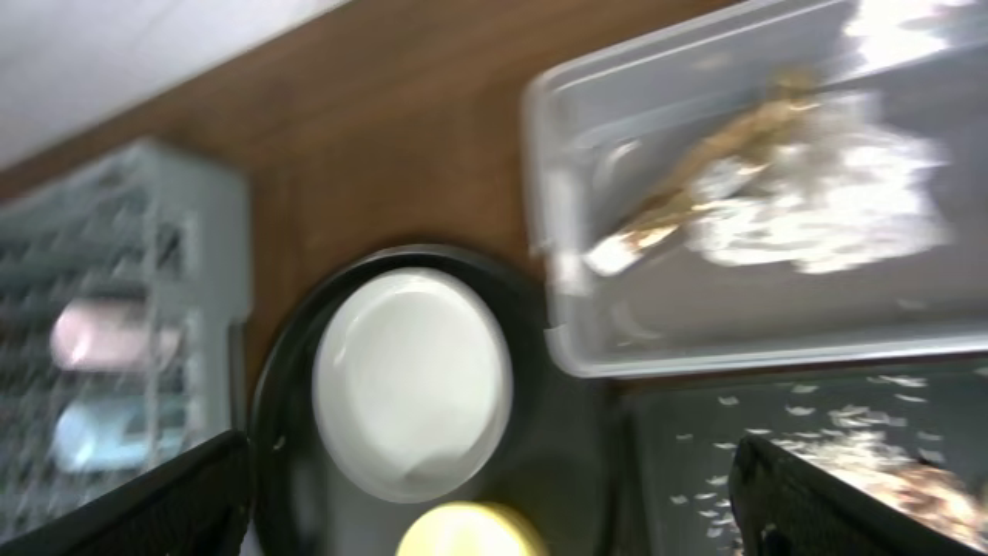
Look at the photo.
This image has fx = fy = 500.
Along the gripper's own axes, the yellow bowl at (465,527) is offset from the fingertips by 2 centimetres to the left, 24 centimetres down and 18 centimetres forward.
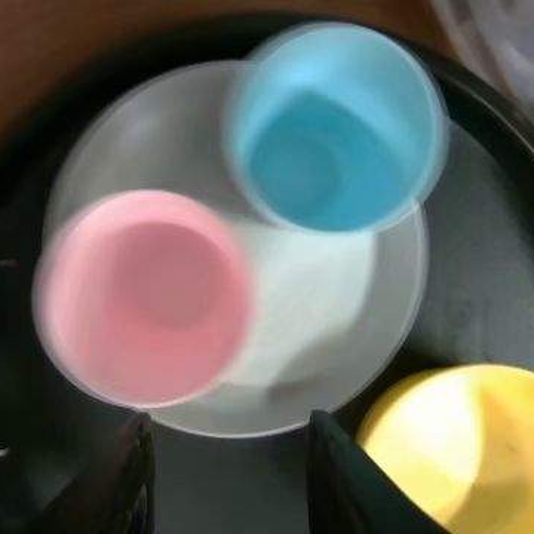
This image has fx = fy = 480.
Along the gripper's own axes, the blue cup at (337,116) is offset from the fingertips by 5 centimetres to the right, 4 centimetres up and 16 centimetres forward.
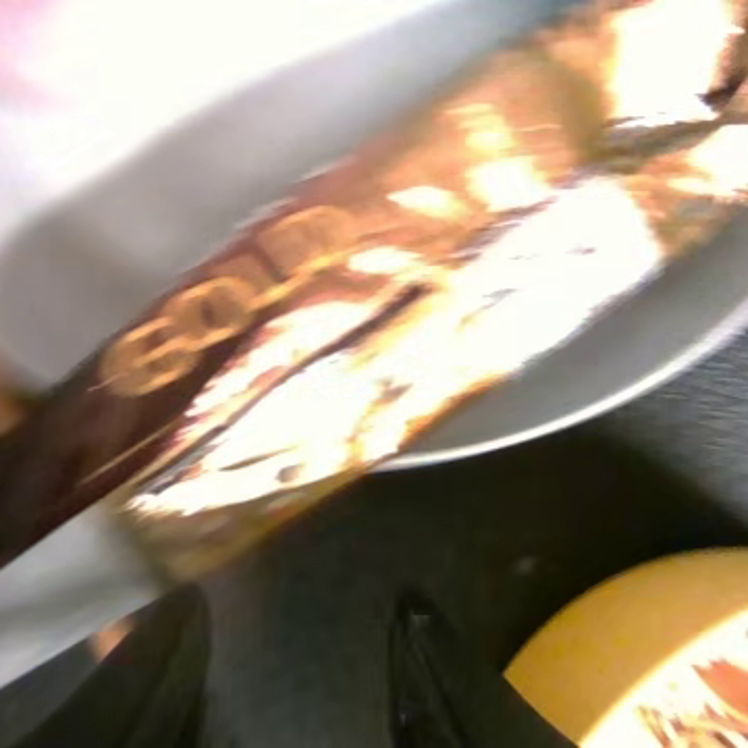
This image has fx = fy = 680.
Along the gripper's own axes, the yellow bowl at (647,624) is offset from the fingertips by 5 centimetres to the right, 1 centimetre down and 1 centimetre forward.
